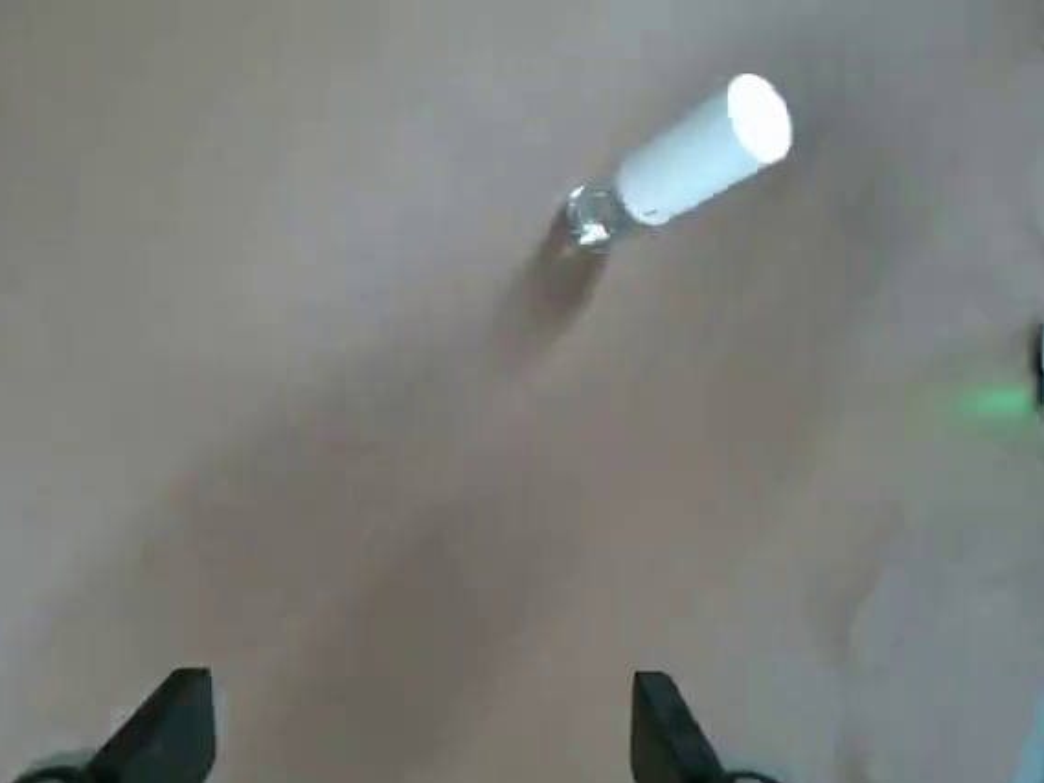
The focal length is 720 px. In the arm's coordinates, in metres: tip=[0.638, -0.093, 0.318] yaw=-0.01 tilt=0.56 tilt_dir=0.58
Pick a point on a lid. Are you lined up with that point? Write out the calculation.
Lid: pixel (712, 140)
Going straight down, the gripper lands at: (219, 614)
Offset right in the image ≈ 0.269 m
Offset up in the image ≈ 0.305 m
Image right, in the arm's axes = (cos(yaw), sin(yaw)) = (cos(-0.01), sin(-0.01)) = (1.000, -0.010)
Image up, in the arm's axes = (-sin(yaw), cos(yaw)) = (0.010, 1.000)
Move = offset right · image right + offset up · image up = 0.269 · (1.000, -0.010) + 0.305 · (0.010, 1.000) = (0.272, 0.302) m
New position = tip + move = (0.638, -0.093) + (0.272, 0.302) = (0.910, 0.209) m
Length of the move = √(0.272² + 0.302²) = 0.406 m
Lined up (within 0.02 m)? 0.406 ≥ 0.02, so no
